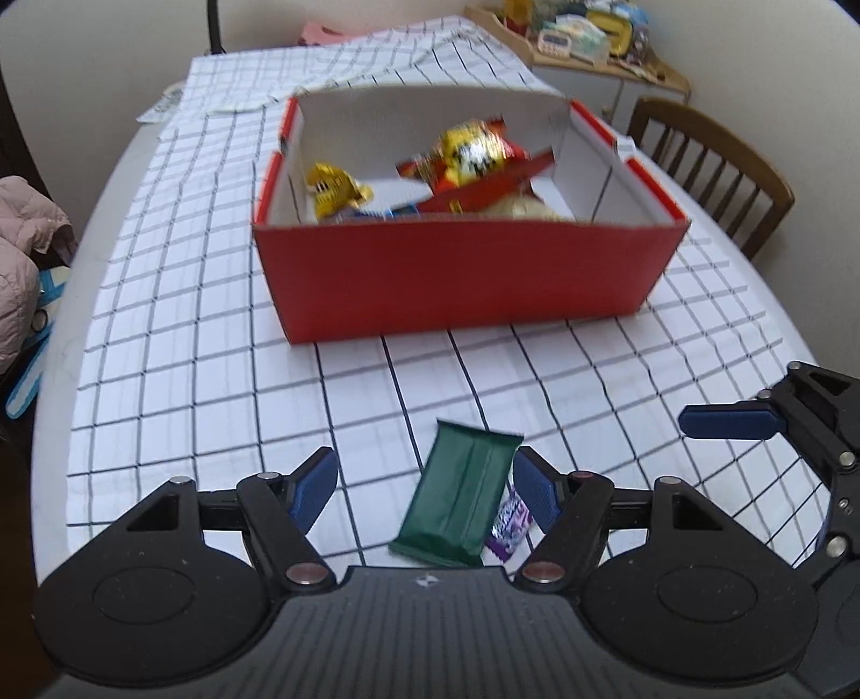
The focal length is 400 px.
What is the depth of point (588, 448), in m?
0.250
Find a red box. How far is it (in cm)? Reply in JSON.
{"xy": [365, 277], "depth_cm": 22.9}
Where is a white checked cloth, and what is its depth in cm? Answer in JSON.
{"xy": [195, 384], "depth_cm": 25.6}
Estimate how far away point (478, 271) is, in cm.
23.8
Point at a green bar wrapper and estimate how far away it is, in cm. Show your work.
Pixel: (449, 518)
Opposite edges: (419, 481), (498, 507)
Apparent span = √((498 − 419)² + (507 − 481)²) = 83 px
Physical span ≈ 4.8 cm
Distance from the camera = focal length × physical span ÷ apparent span = 400 × 4.8 ÷ 83 = 23.1 cm
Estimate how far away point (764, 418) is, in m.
0.134
